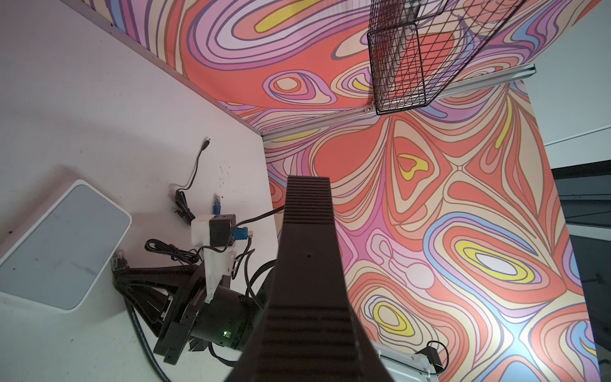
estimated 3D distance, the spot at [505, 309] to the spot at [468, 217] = 29.3cm
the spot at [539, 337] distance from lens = 67.0cm
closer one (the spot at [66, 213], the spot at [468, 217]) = the spot at [66, 213]
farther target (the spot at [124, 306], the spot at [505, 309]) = the spot at [505, 309]
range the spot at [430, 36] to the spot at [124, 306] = 74.1cm
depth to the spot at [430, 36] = 50.8cm
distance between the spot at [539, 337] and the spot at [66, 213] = 114.7cm
